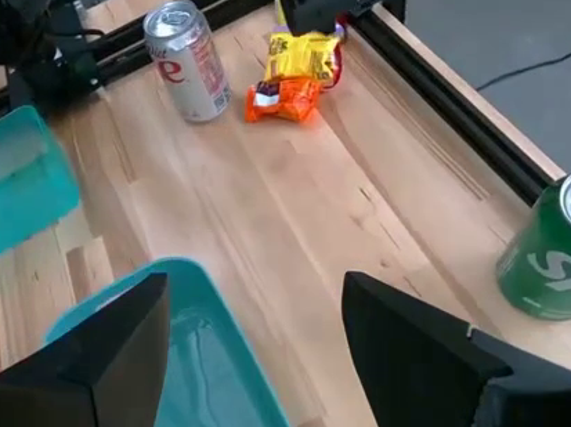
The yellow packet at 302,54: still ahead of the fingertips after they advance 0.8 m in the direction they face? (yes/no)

no

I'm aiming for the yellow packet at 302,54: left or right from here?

right

